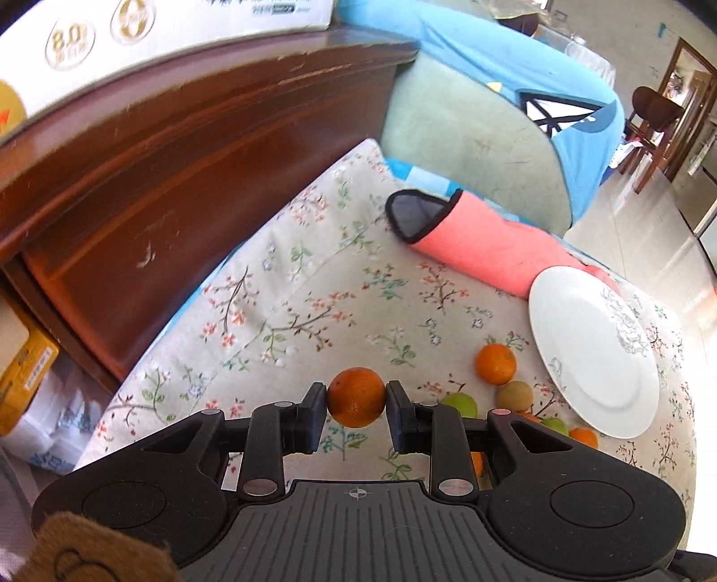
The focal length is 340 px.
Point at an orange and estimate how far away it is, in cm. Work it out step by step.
Location: (357, 392)
Endpoints: (356, 367), (356, 427)
Size in the image = 427 - 367 = 60 px
Actual size ≈ 2.7 cm
Depth = focal length · actual size / size in the image = 340 · 2.7 / 60 = 15.3 cm
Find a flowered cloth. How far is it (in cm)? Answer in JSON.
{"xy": [322, 293], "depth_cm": 27.7}
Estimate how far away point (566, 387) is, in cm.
24.1
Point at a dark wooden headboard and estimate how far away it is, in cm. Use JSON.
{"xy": [135, 186], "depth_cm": 13.8}
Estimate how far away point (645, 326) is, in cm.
34.0
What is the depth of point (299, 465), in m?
0.192
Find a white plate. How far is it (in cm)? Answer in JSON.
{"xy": [593, 346], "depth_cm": 28.8}
